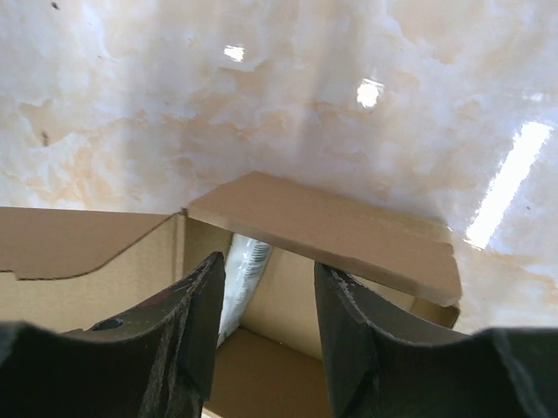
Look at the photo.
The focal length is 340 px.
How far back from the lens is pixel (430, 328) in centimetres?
7.1
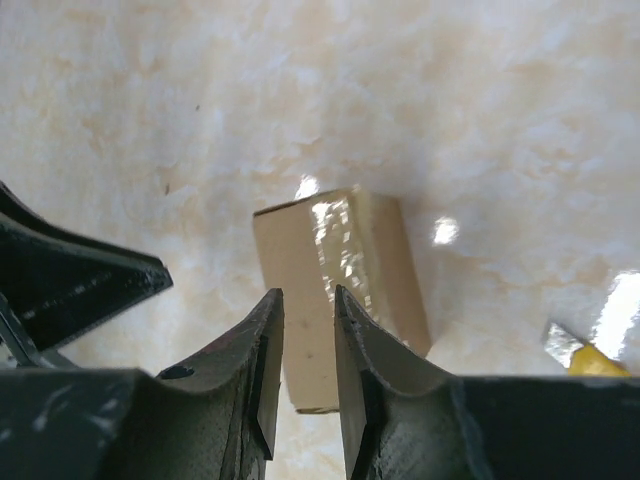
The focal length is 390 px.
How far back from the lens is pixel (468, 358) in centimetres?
27.1
